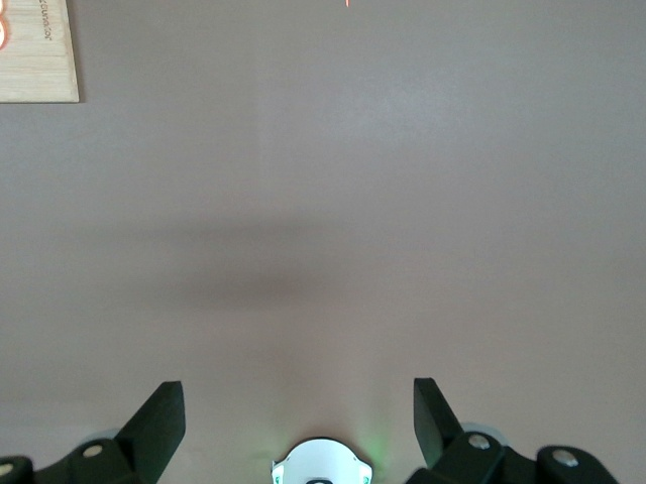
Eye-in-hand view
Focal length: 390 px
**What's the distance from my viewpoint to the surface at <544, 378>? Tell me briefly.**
The z-distance from the camera to the surface at <544, 378> is 68.9 cm.

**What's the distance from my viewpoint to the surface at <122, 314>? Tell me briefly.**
The z-distance from the camera to the surface at <122, 314> is 68.1 cm.

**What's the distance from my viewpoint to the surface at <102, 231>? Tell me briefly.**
The z-distance from the camera to the surface at <102, 231> is 64.8 cm.

